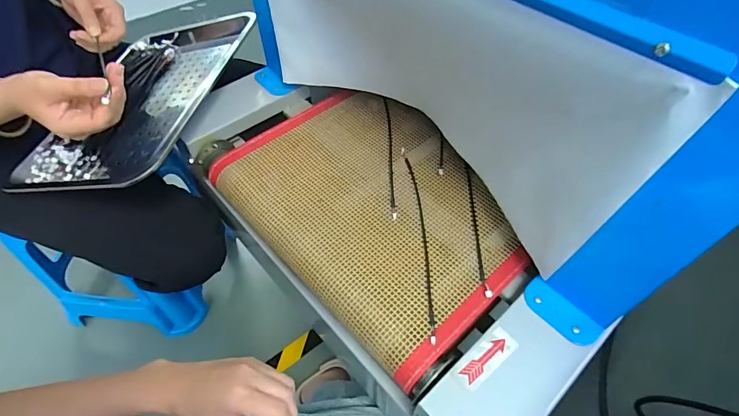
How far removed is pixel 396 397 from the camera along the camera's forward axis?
1.439ft

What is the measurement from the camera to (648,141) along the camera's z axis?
0.275 metres

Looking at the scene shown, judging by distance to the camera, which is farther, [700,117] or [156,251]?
[156,251]

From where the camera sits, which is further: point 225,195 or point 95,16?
point 95,16

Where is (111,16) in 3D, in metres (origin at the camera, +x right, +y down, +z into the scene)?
(-0.394, -0.293, 0.615)

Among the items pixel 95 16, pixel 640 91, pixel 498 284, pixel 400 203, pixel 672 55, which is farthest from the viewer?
pixel 95 16

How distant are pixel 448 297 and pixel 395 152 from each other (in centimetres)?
22.9

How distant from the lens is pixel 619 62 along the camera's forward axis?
25.9 centimetres

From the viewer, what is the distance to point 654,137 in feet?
0.887

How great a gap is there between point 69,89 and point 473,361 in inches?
20.12

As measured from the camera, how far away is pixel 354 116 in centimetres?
62.2

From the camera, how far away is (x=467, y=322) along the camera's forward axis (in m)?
0.421

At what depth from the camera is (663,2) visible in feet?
0.758

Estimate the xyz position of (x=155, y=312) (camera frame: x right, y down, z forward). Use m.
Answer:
(-0.500, 0.245, 0.941)

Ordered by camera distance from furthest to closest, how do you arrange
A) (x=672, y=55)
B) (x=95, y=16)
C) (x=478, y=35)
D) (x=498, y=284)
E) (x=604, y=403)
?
(x=604, y=403) → (x=95, y=16) → (x=498, y=284) → (x=478, y=35) → (x=672, y=55)

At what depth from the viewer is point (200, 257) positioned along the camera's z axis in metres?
0.650

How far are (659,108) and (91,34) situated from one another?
0.711 metres

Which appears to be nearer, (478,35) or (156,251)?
(478,35)

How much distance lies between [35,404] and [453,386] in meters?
0.354

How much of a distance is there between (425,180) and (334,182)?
126 mm

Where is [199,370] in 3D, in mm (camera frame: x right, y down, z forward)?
(-148, 142, 351)

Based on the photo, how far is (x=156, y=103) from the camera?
25.39 inches

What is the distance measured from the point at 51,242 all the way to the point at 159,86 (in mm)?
304
